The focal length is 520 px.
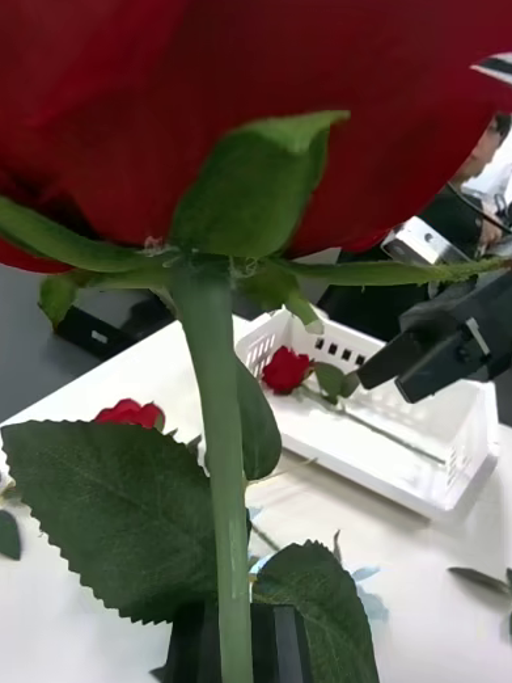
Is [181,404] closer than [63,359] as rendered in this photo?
Yes

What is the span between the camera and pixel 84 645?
1.276 ft

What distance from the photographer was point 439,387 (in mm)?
368

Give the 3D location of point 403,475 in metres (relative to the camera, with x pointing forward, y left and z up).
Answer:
(0.717, -0.207, -0.188)

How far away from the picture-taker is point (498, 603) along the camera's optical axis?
0.553 m

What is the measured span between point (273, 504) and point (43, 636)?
0.287m

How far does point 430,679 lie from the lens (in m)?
0.447

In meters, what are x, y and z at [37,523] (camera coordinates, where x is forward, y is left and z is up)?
(0.477, 0.209, -0.174)

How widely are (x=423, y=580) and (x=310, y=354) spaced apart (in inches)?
17.04

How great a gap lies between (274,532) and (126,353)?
40.0cm

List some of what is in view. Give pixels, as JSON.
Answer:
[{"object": "white slatted plastic bin", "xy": [354, 448]}]

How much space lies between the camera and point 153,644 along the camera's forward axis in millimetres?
406

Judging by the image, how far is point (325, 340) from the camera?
893mm

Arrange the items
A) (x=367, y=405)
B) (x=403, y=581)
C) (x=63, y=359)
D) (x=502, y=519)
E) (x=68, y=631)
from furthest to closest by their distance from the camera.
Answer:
1. (x=63, y=359)
2. (x=367, y=405)
3. (x=502, y=519)
4. (x=403, y=581)
5. (x=68, y=631)

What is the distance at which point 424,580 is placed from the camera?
55.7cm

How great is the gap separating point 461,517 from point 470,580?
7.5 centimetres

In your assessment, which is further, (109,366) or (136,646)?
(109,366)

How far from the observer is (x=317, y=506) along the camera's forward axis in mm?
618
